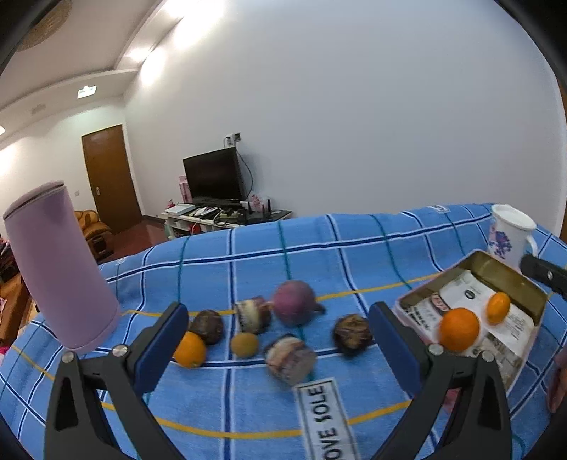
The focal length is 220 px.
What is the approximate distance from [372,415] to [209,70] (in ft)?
7.556

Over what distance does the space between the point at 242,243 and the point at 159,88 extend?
3002mm

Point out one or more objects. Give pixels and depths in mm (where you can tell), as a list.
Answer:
- white label (324, 414): 131 mm
- purple round fruit (294, 303): 216 mm
- tall lilac bottle (60, 262)

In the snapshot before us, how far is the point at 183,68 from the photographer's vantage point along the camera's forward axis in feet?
5.292

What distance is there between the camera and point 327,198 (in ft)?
4.649

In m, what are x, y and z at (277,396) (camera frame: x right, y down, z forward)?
(0.000, 0.134, 0.154)

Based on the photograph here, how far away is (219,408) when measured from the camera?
143mm

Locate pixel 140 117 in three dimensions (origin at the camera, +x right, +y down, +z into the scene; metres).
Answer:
(-2.198, -2.002, 2.532)

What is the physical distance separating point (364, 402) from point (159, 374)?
0.516ft

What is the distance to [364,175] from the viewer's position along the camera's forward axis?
1197 millimetres

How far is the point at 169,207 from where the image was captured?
222.8cm

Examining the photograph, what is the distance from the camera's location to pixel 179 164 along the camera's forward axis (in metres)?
2.304

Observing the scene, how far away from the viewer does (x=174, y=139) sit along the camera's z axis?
2173mm

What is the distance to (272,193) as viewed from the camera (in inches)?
65.92

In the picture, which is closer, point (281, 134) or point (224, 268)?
point (224, 268)

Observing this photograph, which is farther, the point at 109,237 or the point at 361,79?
the point at 109,237

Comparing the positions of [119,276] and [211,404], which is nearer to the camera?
[211,404]

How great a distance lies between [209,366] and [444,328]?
0.788 feet
